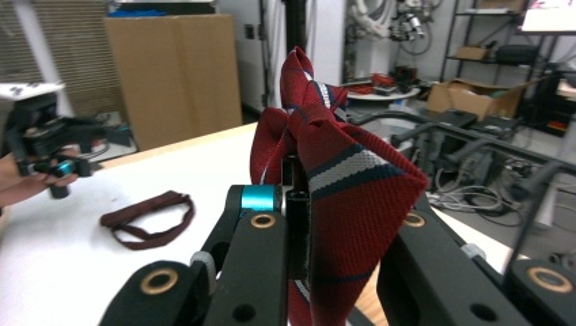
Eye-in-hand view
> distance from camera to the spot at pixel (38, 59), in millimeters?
Roughly 1812 mm from the viewpoint.
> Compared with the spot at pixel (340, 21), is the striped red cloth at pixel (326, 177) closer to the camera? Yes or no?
yes
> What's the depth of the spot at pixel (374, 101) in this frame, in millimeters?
That's 2909 mm.
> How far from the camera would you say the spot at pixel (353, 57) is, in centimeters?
It's roughly 306.6 cm from the lens.
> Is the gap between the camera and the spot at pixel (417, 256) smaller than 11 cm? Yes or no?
yes
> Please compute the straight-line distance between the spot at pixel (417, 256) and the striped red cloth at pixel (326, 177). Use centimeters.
I'd say 2.5 cm.
